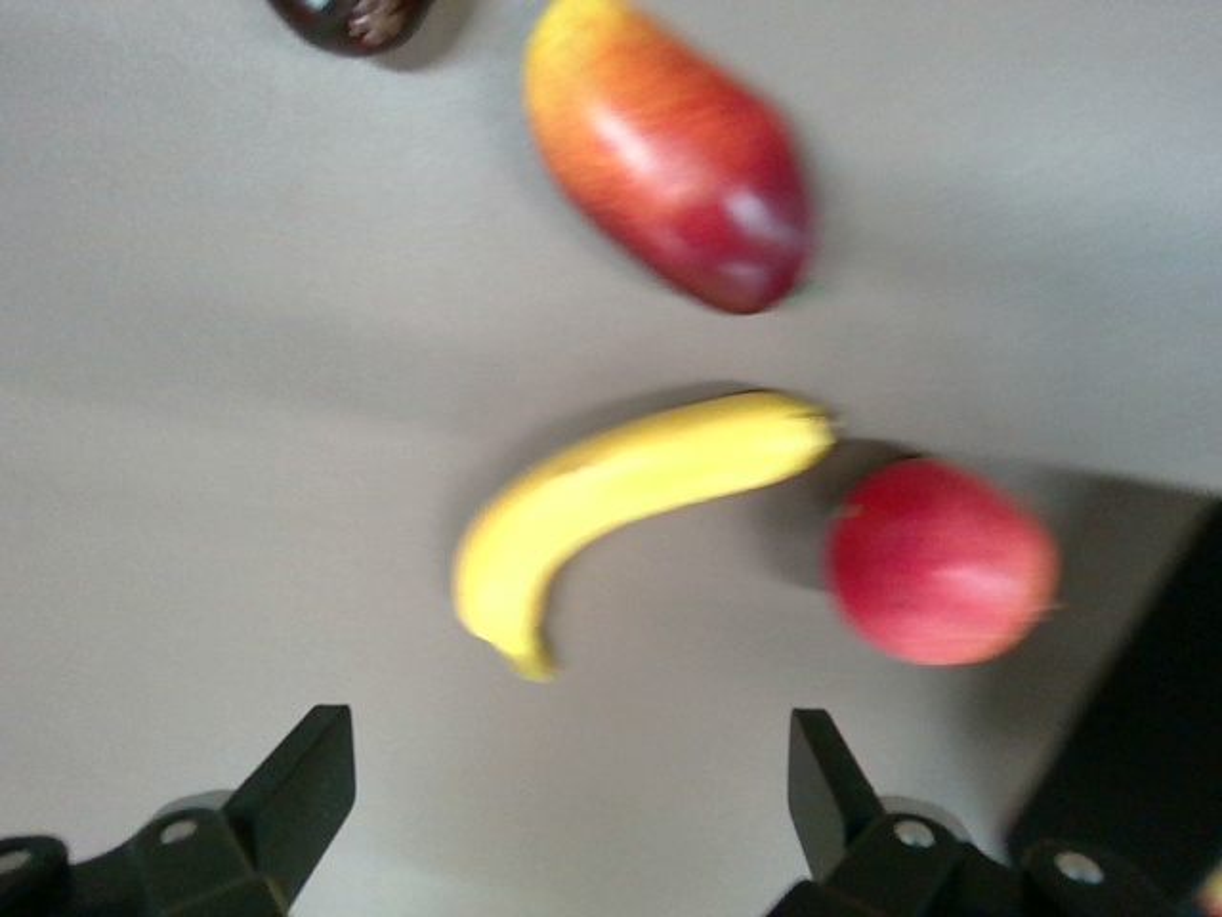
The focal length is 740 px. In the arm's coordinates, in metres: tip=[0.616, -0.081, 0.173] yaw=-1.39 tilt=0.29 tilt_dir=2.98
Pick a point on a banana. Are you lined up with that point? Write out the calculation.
Banana: pixel (745, 440)
Spot straight below the gripper: (625, 500)
Error right in the image ≈ 0.046 m
Error up in the image ≈ 0.025 m
Image right, in the arm's axes = (cos(yaw), sin(yaw)) = (cos(-1.39), sin(-1.39)) = (0.180, -0.984)
Image up, in the arm's axes = (-sin(yaw), cos(yaw)) = (0.984, 0.180)
Move = error right · image right + error up · image up = 0.046 · (0.180, -0.984) + 0.025 · (0.984, 0.180) = (0.033, -0.041) m
New position = tip + move = (0.616, -0.081) + (0.033, -0.041) = (0.649, -0.122) m
Distance to move = √(0.033² + (-0.041)²) = 0.053 m
Lined up (within 0.02 m)? 0.053 ≥ 0.02, so no
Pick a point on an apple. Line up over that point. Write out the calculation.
Apple: pixel (944, 568)
Spot straight below the gripper: (625, 500)
Error right in the image ≈ 0.116 m
Error up in the image ≈ -0.011 m
Image right, in the arm's axes = (cos(yaw), sin(yaw)) = (cos(-1.39), sin(-1.39)) = (0.180, -0.984)
Image up, in the arm's axes = (-sin(yaw), cos(yaw)) = (0.984, 0.180)
Move = error right · image right + error up · image up = 0.116 · (0.180, -0.984) + (-0.011) · (0.984, 0.180) = (0.010, -0.116) m
New position = tip + move = (0.616, -0.081) + (0.010, -0.116) = (0.626, -0.197) m
Distance to move = √(0.010² + (-0.116)²) = 0.116 m
Already lined up (within 0.02 m)? 0.116 ≥ 0.02, so no
